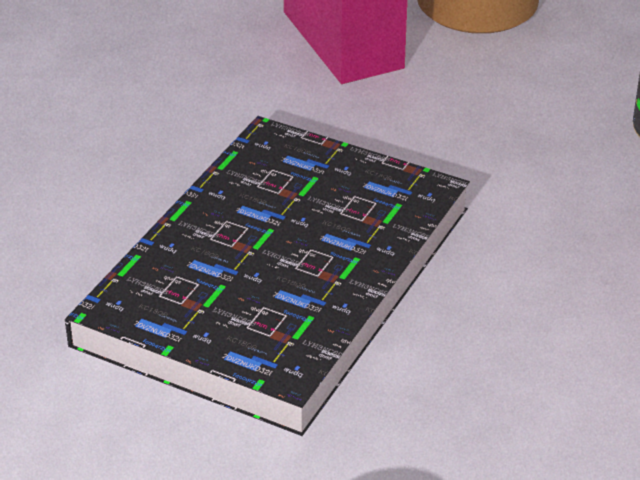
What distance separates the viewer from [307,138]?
1075 mm

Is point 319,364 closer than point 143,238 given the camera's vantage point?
Yes

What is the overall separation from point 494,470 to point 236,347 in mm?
156

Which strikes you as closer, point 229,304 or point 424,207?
point 229,304

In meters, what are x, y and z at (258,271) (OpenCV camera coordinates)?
(-0.036, 0.018, 0.975)

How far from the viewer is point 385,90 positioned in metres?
1.156

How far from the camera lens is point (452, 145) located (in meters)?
1.107

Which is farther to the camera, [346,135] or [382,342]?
[346,135]

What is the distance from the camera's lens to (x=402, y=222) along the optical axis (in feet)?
3.313

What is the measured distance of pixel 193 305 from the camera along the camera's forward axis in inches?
37.49

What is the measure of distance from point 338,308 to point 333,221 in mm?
78

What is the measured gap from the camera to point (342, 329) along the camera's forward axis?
93.7cm

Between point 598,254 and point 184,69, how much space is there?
1.086ft

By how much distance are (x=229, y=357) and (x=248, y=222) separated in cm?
11.7

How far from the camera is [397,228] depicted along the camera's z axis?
1.005 m

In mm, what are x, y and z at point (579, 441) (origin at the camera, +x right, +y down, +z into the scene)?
(139, 108, 902)

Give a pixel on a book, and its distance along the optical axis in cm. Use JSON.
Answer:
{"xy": [271, 272], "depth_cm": 97.4}

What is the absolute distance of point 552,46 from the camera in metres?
1.199
